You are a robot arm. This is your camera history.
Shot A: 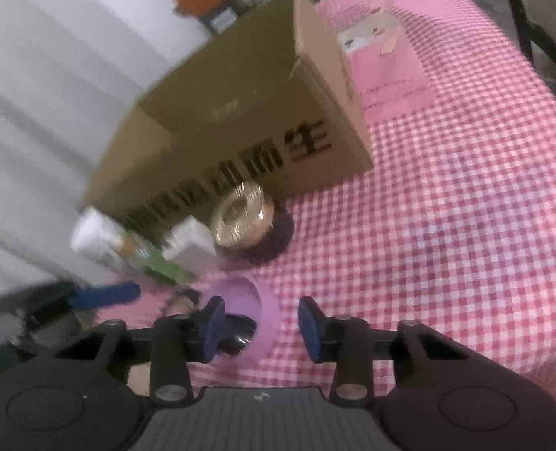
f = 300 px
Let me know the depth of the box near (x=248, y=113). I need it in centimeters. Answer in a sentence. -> Seen from the camera, the box near (x=248, y=113) lies at a depth of 19.5 cm.
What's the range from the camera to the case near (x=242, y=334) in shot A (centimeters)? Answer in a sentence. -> The distance between the lens and the case near (x=242, y=334) in shot A is 20.8 cm.
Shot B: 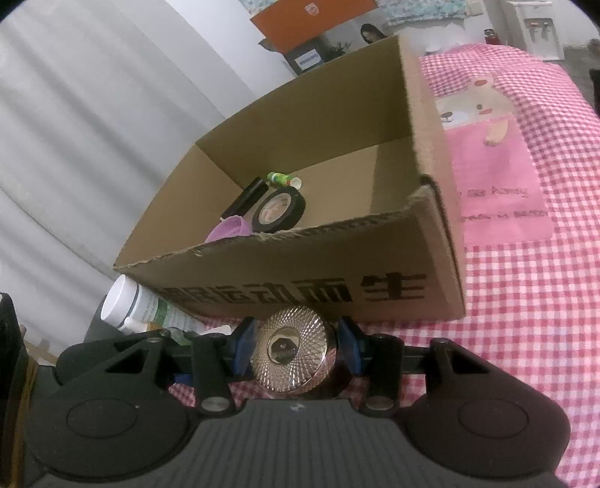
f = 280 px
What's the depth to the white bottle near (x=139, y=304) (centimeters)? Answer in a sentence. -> The distance between the camera and the white bottle near (x=139, y=304) comes out to 23.2 cm.
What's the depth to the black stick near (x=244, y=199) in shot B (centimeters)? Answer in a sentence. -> Seen from the camera, the black stick near (x=244, y=199) in shot B lies at a depth of 37.2 cm.
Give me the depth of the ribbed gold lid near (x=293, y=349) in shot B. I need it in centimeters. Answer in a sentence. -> The range from the camera to the ribbed gold lid near (x=293, y=349) in shot B is 14.3 cm.
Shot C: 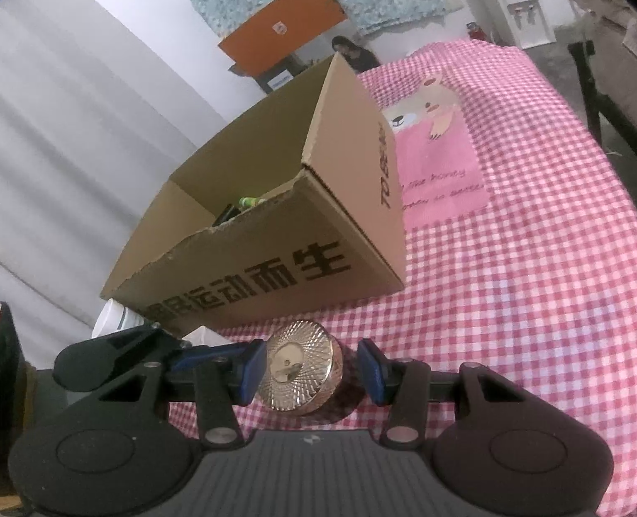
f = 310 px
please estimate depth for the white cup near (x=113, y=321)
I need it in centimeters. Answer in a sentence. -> Looking through the camera, the white cup near (x=113, y=321) is about 25.7 cm away.
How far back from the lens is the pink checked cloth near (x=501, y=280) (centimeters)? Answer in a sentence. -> From the viewpoint of this photo, the pink checked cloth near (x=501, y=280) is 16.3 cm away.
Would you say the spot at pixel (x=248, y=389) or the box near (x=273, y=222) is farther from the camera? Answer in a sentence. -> Comparing the box near (x=273, y=222) and the spot at pixel (x=248, y=389), the more distant object is the box near (x=273, y=222).
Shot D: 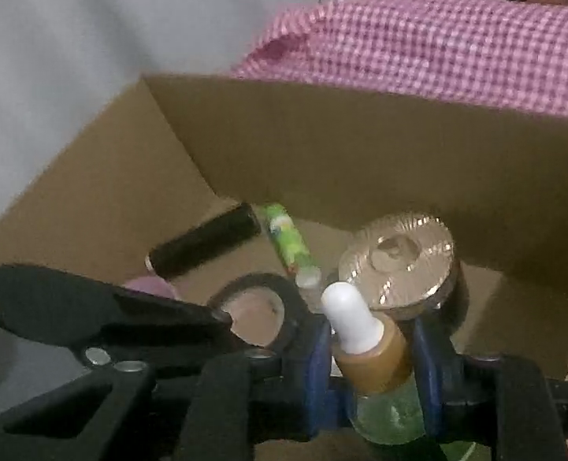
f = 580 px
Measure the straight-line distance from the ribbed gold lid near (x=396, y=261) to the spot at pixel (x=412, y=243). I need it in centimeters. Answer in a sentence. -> The Euclidean distance from the ribbed gold lid near (x=396, y=261) to the spot at pixel (x=412, y=243) measures 1.2 cm.
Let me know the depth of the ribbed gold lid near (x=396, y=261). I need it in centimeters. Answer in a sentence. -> The ribbed gold lid near (x=396, y=261) has a depth from the camera of 26.9 cm.
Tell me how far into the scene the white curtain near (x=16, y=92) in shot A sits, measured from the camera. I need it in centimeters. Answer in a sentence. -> The range from the camera to the white curtain near (x=16, y=92) in shot A is 87.3 cm.
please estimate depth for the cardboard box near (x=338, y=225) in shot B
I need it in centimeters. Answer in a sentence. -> The distance from the camera to the cardboard box near (x=338, y=225) in shot B is 9.8 cm.
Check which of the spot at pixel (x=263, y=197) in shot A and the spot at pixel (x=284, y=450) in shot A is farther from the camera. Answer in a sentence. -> Between the spot at pixel (x=263, y=197) in shot A and the spot at pixel (x=284, y=450) in shot A, the object deeper in the scene is the spot at pixel (x=263, y=197) in shot A.
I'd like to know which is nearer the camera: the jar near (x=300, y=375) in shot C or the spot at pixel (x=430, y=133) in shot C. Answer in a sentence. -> The nearer to the camera, of the jar near (x=300, y=375) in shot C and the spot at pixel (x=430, y=133) in shot C, is the jar near (x=300, y=375) in shot C.
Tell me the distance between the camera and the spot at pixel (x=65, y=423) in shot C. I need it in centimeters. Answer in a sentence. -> Measured from the camera, the spot at pixel (x=65, y=423) in shot C is 4.2 cm away.
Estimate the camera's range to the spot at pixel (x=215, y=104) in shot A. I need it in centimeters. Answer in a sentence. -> The distance from the camera to the spot at pixel (x=215, y=104) in shot A is 43.4 cm.
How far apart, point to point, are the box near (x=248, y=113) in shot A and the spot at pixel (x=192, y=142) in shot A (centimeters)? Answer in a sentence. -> The Euclidean distance from the box near (x=248, y=113) in shot A to the spot at pixel (x=192, y=142) in shot A measures 5.2 cm.
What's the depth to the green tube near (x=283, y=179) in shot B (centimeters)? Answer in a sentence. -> From the lens, the green tube near (x=283, y=179) in shot B is about 34.0 cm away.
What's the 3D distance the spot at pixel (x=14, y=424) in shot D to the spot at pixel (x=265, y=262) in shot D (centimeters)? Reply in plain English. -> Straight-line distance, the spot at pixel (x=14, y=424) in shot D to the spot at pixel (x=265, y=262) in shot D: 29.4 cm.
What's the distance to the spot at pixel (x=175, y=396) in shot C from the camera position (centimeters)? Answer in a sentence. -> The picture puts the spot at pixel (x=175, y=396) in shot C at a depth of 8.5 cm.
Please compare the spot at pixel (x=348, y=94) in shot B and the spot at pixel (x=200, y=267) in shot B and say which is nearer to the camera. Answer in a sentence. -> Of the two, the spot at pixel (x=348, y=94) in shot B and the spot at pixel (x=200, y=267) in shot B, the one nearest the camera is the spot at pixel (x=200, y=267) in shot B.
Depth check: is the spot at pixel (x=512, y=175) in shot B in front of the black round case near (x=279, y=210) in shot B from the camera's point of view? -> Yes
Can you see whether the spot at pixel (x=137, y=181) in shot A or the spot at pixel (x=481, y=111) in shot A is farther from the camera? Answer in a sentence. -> Measured from the camera, the farther of the spot at pixel (x=137, y=181) in shot A and the spot at pixel (x=481, y=111) in shot A is the spot at pixel (x=137, y=181) in shot A.
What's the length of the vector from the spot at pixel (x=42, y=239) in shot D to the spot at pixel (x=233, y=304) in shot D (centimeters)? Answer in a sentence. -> Measured in 3D, the distance from the spot at pixel (x=42, y=239) in shot D to the spot at pixel (x=233, y=304) in shot D is 12.7 cm.
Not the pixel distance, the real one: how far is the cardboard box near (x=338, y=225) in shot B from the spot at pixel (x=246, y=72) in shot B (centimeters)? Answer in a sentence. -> From the cardboard box near (x=338, y=225) in shot B to the spot at pixel (x=246, y=72) in shot B it is 152.7 cm.
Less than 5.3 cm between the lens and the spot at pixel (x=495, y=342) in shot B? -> No
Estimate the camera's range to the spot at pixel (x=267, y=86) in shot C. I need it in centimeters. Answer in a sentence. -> From the look of it, the spot at pixel (x=267, y=86) in shot C is 108.4 cm from the camera.
